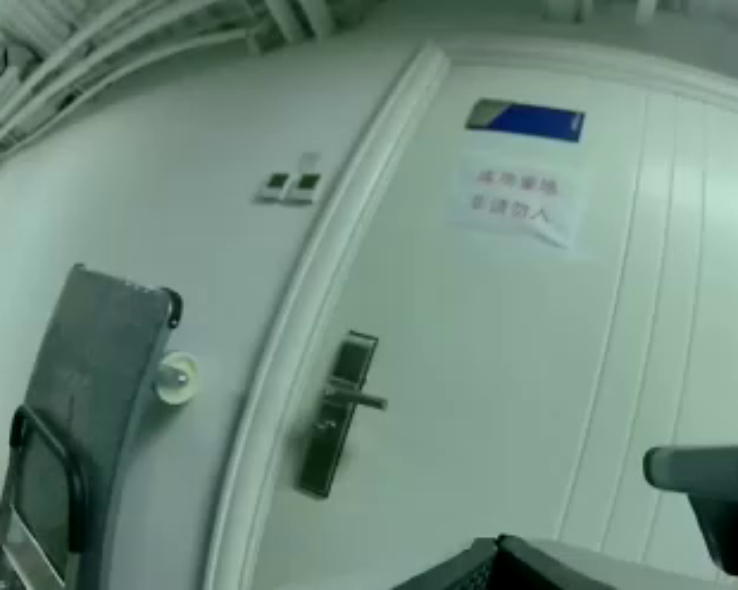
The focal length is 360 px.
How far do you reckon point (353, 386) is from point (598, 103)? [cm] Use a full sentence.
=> The straight-line distance between point (353, 386) and point (598, 103) is 92 centimetres.
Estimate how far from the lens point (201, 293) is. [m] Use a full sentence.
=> Along the camera's viewing axis, point (201, 293) is 1.03 metres out.
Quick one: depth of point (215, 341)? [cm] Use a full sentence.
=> In camera coordinates, point (215, 341) has a depth of 94 centimetres.
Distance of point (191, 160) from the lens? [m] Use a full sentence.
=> The range from the camera to point (191, 160) is 1.36 metres.
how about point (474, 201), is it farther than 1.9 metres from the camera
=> No.
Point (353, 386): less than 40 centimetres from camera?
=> No.
